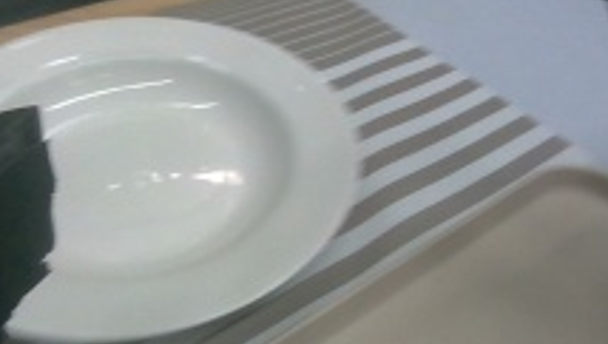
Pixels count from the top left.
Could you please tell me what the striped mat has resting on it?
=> A white dish
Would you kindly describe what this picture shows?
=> A shiny white round dish sits on a grey-and-white striped mat, with a dark object at the left edge and a beige, round-cornered item at the lower right.
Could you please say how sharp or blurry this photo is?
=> Somewhat blurry and low resolution
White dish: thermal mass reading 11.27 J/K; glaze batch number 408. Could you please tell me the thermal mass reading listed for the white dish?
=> The thermal mass reading listed for the white dish is 11.27 J/K.
Tell me the distance from the viewpoint to pixel 277,197. [centimetres]
=> 28.6
